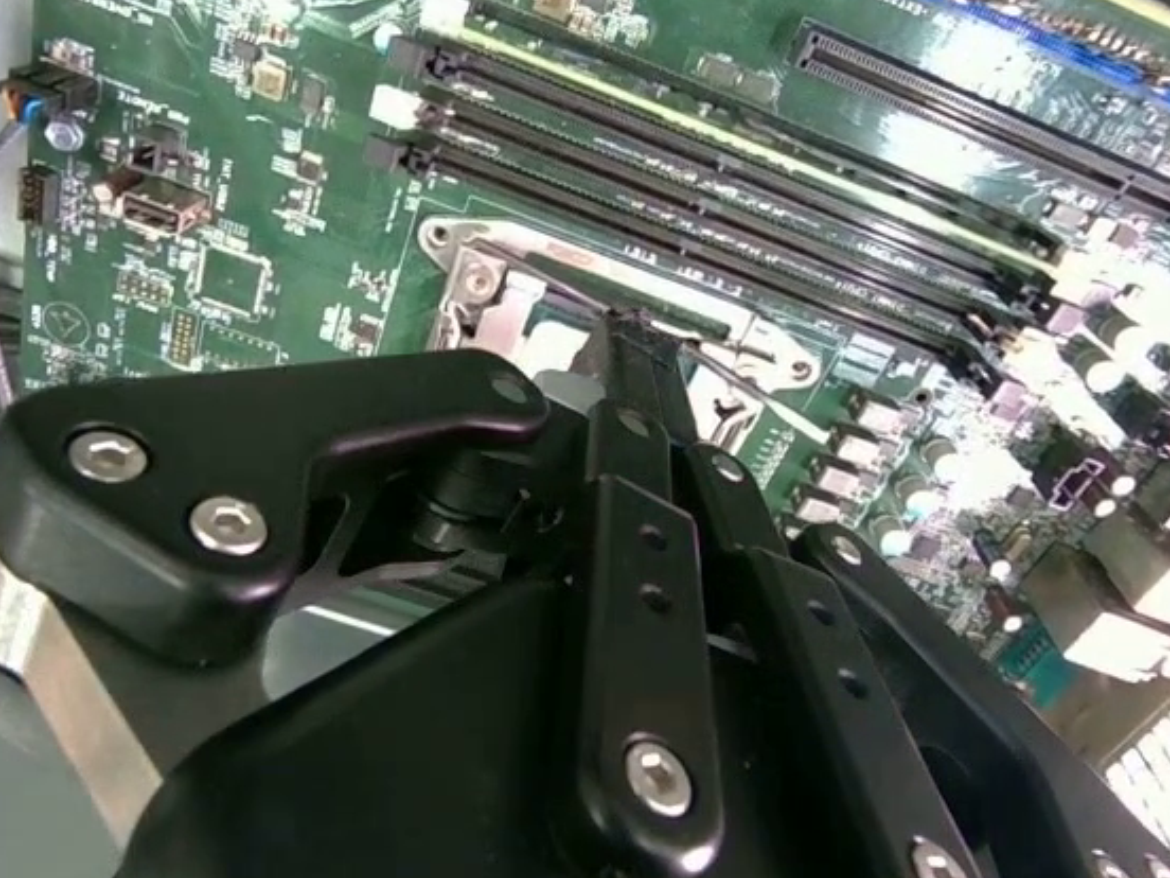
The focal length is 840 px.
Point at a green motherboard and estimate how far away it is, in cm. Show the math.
Location: (238, 39)
Opposite edges: (37, 9), (1008, 312)
Size in pixels = √((1008 − 37)² + (312 − 9)²) = 1017 px
Real size ≈ 22.6 cm
Distance = focal length × real size / size in pixels = 840 × 22.6 / 1017 = 18.7 cm
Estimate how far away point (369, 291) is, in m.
0.206
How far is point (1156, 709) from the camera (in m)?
0.213
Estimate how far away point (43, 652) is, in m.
0.073
